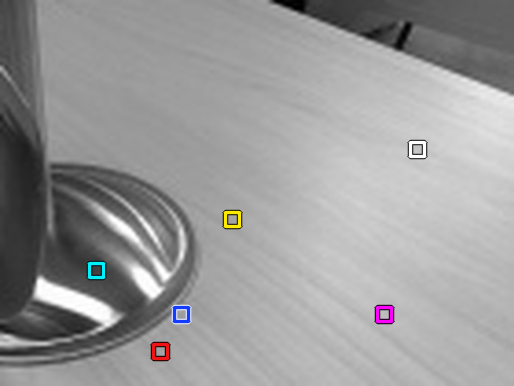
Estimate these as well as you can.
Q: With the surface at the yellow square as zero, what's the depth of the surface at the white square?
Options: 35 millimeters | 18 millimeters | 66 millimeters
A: 66 millimeters
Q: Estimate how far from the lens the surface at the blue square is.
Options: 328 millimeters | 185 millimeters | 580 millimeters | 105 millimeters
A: 328 millimeters
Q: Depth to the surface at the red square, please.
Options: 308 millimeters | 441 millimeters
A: 308 millimeters
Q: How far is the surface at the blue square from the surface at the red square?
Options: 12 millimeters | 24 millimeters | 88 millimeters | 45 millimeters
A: 24 millimeters
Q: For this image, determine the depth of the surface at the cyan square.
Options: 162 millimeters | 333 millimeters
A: 333 millimeters
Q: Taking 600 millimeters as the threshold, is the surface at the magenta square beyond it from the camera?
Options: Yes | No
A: No
